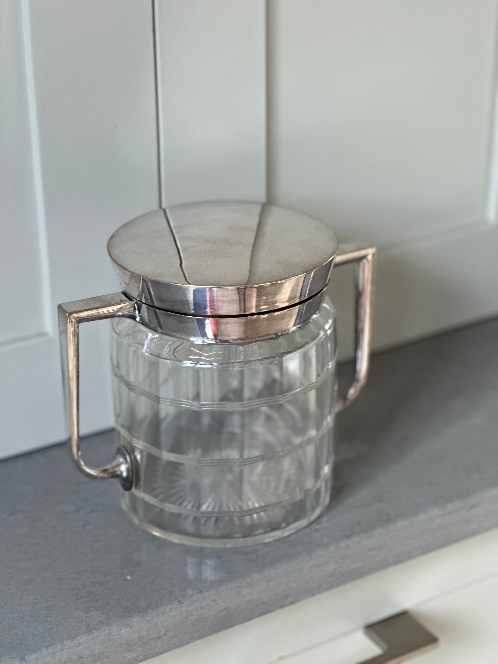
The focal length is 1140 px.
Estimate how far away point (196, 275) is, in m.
0.708
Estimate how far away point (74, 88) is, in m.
0.810
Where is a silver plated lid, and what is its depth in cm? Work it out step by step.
Position in the image: (223, 259)
Edges: (111, 259), (335, 255)
Size in the image = sqrt((335 - 111)**2 + (259 - 255)**2) = 224 px
Physical size ~ 14.3 cm
Distance from the camera = focal length * physical size / size in the image = 1140 * 14.3 / 224 = 72.8 cm
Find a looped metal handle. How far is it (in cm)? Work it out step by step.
Position in the image: (72, 374)
Edges: (83, 299), (97, 477)
Size in the image = sqrt((97 - 83)**2 + (477 - 299)**2) = 179 px
Physical size ~ 11.5 cm
Distance from the camera = focal length * physical size / size in the image = 1140 * 11.5 / 179 = 73.2 cm
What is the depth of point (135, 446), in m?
0.806
